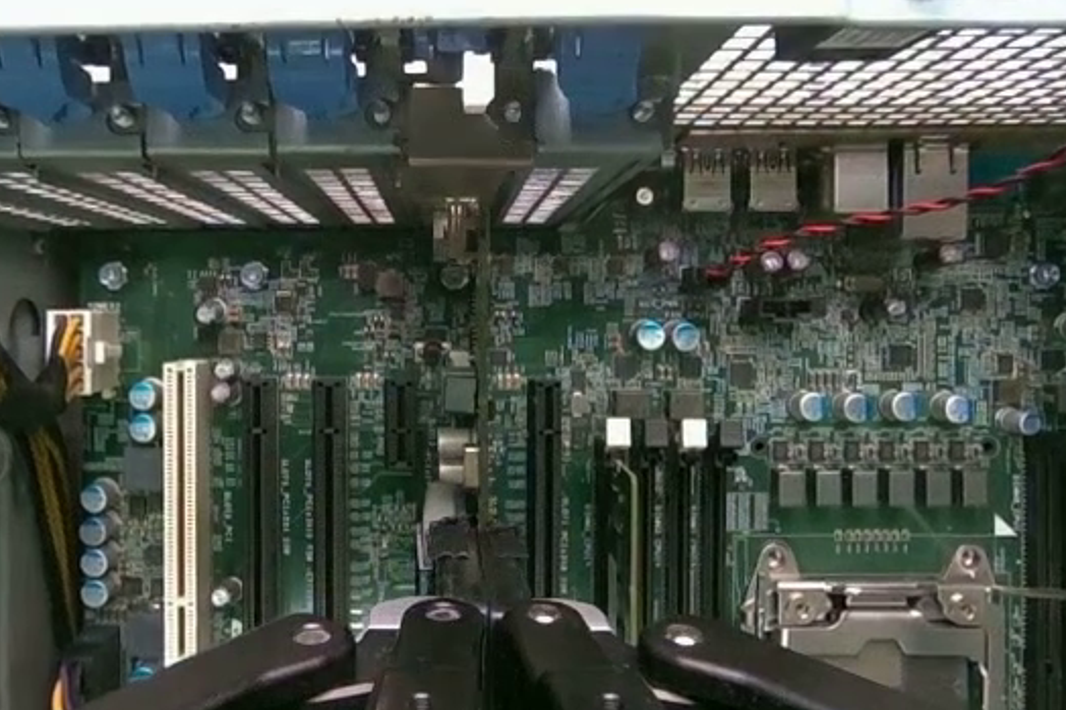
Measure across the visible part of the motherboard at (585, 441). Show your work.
True span ~ 27.5 cm
Edge pixels: (83, 416), (1026, 464)
Span in the image = sqrt((1026 - 83)**2 + (464 - 416)**2) = 944 px
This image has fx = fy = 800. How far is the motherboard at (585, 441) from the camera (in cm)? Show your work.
Distance = focal length * true span / span in the image = 800 * 27.5 / 944 = 23.3 cm
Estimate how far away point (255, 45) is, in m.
0.122
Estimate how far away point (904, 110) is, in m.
0.182
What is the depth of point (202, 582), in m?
0.225
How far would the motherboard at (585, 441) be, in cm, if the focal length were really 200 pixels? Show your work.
Distance = focal length * true span / span in the image = 200 * 27.5 / 944 = 5.8 cm
